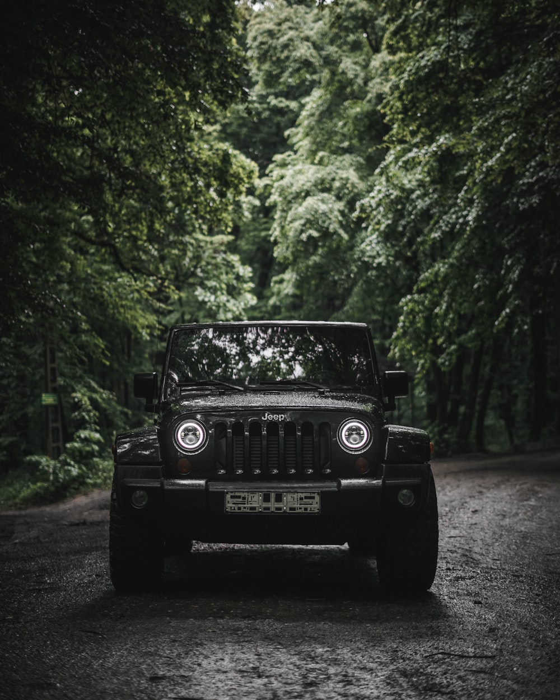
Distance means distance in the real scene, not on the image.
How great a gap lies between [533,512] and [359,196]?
14.8 metres

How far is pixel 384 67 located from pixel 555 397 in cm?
1249

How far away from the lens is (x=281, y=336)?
6.44 m

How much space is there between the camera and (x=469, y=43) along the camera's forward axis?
14.1 meters

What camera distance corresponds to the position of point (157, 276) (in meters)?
17.1

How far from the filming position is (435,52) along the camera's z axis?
1432 centimetres

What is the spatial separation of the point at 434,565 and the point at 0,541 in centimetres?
532

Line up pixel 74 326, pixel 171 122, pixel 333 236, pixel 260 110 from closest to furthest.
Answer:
1. pixel 171 122
2. pixel 74 326
3. pixel 333 236
4. pixel 260 110

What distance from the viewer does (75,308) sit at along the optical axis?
12.1 meters

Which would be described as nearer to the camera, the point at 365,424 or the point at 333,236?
the point at 365,424

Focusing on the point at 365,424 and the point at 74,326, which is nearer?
the point at 365,424

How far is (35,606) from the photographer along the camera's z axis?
500 centimetres

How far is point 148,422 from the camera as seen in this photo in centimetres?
2475

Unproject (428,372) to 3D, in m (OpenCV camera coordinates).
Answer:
(4.84, 0.74, 25.42)

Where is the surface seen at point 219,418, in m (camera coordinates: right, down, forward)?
(-0.41, 0.46, 5.24)

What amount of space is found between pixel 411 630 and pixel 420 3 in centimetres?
1481

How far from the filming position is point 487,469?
1623cm

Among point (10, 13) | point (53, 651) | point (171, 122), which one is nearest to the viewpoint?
point (53, 651)

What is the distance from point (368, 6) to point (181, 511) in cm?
2021

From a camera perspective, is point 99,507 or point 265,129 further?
point 265,129

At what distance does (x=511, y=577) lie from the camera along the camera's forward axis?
581cm

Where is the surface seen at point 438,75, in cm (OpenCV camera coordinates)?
(295, -510, 1455)

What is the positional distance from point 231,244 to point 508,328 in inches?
425
